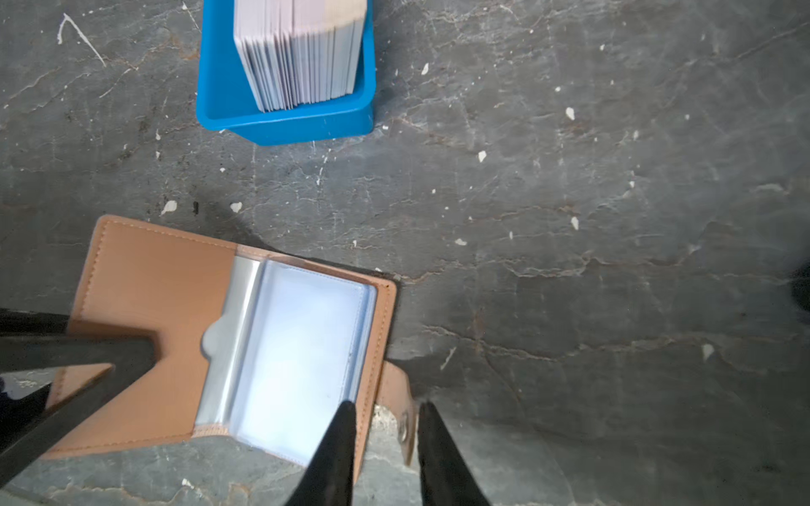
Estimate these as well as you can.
In gripper coordinates, how is the credit cards at (303, 56) offset from the fingertips? Reply in plain English.

For the jaws to reach the credit cards at (303, 56), they need to travel 4.6cm left, 10.7cm up and 10.8cm forward.

Relative to my gripper, is the blue tray at (285, 122) on the left or the right? Reply in plain English.

Aligning the TCP with the blue tray at (285, 122) requires a shift to the left.

Does the TCP fall short of the blue tray at (285, 122) after 5cm along its heading?

Yes.

